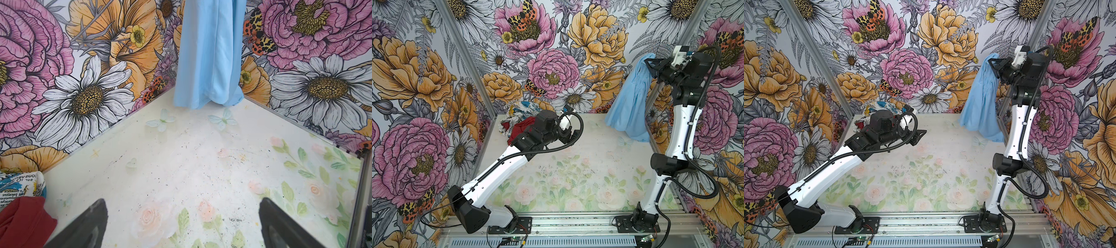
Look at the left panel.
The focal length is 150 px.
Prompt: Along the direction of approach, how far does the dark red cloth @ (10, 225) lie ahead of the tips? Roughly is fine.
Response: 12 centimeters.

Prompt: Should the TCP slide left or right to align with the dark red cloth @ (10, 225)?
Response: Left.

